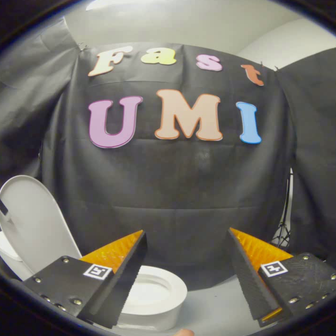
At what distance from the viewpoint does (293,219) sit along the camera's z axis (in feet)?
2.46

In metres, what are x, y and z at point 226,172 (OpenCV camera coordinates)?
(0.301, 0.028, 0.761)

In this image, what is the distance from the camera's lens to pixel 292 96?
838 mm

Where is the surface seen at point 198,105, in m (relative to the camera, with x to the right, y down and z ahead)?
(0.156, -0.393, 0.769)

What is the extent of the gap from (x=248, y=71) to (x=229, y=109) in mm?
584

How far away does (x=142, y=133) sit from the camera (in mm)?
750

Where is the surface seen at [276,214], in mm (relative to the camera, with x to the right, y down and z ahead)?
(687, 344, 778)

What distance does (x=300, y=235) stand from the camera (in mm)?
668

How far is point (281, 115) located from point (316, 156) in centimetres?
41.7

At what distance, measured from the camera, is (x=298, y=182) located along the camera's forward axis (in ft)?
2.55

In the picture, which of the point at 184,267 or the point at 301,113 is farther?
the point at 301,113

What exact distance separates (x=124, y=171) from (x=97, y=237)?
0.43 metres

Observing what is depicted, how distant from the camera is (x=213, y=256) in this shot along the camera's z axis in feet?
2.26

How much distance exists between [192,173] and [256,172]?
1.214 ft

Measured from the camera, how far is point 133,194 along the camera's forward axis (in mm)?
731

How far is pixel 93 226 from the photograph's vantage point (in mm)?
693

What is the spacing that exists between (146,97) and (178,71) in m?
0.32

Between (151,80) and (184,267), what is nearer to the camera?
(184,267)

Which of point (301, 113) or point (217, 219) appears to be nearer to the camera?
point (217, 219)

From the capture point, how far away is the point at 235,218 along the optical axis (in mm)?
720

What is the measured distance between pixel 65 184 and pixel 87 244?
391 mm
